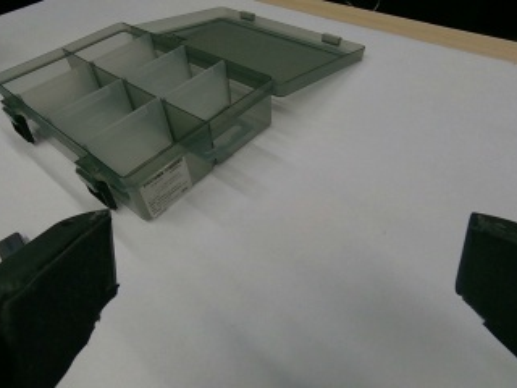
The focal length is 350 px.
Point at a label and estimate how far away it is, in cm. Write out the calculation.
Pixel: (165, 186)
Endpoints: (145, 203), (188, 168)
Size in the image = √((188 − 145)² + (203 − 168)²) = 55 px
Actual size ≈ 3.5 cm
Distance = focal length × actual size ÷ size in the image = 350 × 3.5 ÷ 55 = 22.3 cm
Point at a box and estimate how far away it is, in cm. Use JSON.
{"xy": [146, 97], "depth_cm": 25.9}
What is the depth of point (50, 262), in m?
0.06
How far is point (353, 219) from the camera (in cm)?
21.3
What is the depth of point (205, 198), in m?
0.23
